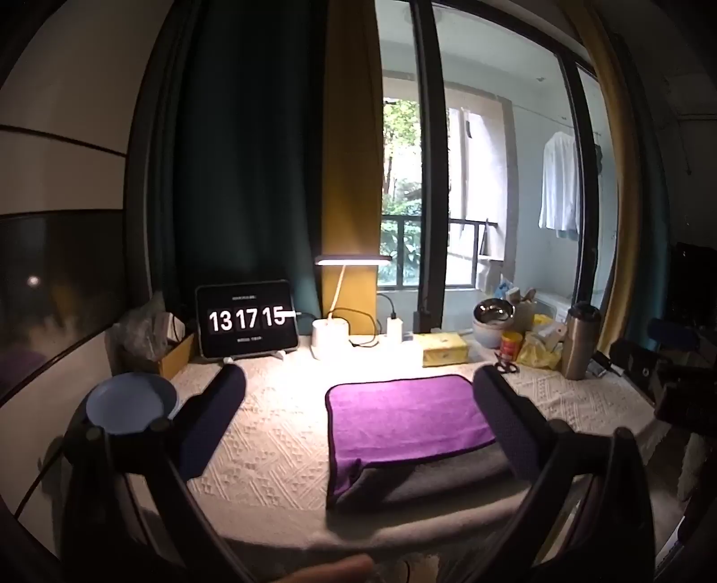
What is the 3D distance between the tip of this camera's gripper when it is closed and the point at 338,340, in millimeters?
564

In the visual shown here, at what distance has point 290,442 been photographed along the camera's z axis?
36.6cm

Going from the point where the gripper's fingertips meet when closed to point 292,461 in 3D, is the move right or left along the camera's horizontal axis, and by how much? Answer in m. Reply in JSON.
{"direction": "left", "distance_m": 0.090}

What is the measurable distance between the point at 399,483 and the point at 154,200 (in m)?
0.759

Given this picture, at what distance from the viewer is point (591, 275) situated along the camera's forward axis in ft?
3.044

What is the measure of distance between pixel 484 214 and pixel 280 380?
2.648m

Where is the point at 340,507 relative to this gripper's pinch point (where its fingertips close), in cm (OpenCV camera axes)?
(-1.8, 21.1, 10.8)

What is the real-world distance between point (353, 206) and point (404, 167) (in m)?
1.994

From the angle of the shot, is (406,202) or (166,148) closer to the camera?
(166,148)

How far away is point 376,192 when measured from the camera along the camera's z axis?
61.7 cm

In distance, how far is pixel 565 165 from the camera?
4.582 ft

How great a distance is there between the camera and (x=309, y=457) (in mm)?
341

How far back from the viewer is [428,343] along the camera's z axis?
622 mm

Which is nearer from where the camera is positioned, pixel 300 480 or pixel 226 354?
pixel 300 480

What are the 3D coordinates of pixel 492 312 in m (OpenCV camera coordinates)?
(0.380, 0.063, 0.699)

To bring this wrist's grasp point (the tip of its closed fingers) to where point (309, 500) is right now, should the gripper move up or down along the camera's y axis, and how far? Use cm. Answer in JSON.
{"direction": "down", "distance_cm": 22.5}

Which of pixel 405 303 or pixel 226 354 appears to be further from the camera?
pixel 405 303

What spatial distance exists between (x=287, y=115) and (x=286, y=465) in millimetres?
688

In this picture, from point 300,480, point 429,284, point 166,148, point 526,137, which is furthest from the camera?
point 526,137

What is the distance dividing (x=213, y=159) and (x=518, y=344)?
0.889m

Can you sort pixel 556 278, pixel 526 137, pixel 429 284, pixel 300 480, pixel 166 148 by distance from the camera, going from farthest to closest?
pixel 556 278 → pixel 526 137 → pixel 429 284 → pixel 166 148 → pixel 300 480

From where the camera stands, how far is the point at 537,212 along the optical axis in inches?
84.89

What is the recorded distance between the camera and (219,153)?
56.3 cm

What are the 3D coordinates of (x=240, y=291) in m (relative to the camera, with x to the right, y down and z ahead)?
(-0.290, 0.003, 0.644)

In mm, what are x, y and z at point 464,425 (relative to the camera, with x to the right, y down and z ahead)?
(181, 227, 394)

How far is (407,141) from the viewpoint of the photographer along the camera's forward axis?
2.226 metres

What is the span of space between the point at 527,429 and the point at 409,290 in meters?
2.328
